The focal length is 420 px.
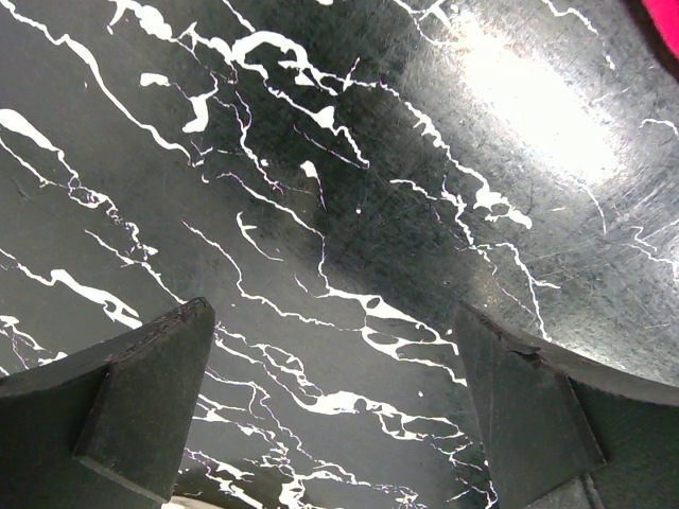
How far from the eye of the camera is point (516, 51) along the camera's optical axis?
5.55 inches

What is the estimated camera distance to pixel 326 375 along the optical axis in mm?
208

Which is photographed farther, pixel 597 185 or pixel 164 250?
pixel 164 250

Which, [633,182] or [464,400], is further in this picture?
[464,400]

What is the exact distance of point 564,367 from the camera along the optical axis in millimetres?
86

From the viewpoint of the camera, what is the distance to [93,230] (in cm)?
18.8

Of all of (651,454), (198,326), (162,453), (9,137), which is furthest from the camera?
(9,137)

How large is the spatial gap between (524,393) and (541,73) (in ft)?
0.36

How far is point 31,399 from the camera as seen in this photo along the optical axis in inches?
2.43

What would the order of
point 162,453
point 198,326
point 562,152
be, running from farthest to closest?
point 562,152, point 198,326, point 162,453

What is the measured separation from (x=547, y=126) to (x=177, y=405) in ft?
0.51

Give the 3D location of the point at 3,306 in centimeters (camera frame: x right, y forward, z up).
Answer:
(-17.5, 21.2, -2.5)

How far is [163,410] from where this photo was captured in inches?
4.19

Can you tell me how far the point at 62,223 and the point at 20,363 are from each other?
0.322 ft

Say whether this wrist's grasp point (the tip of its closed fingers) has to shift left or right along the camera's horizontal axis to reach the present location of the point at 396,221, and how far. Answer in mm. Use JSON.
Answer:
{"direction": "right", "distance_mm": 25}

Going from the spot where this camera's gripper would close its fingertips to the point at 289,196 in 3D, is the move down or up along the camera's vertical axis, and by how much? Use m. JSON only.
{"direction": "up", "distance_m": 0.045}

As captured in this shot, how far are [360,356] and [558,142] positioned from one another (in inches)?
4.94

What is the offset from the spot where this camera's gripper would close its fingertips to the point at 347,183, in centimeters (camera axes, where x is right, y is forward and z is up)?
(0.4, 1.7, 4.9)

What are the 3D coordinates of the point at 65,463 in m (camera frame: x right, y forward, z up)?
(-0.047, 0.069, -0.035)

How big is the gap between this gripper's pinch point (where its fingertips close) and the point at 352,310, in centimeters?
4.2

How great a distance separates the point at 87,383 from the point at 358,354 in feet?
0.46

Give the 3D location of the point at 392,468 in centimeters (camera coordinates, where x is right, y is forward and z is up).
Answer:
(2.9, 23.1, -11.8)

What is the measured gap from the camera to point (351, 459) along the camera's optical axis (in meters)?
0.23

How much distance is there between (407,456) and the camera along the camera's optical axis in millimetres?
226

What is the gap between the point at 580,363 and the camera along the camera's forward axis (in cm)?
9.1

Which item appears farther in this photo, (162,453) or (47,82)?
(47,82)

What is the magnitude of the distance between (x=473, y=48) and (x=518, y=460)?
0.13 meters
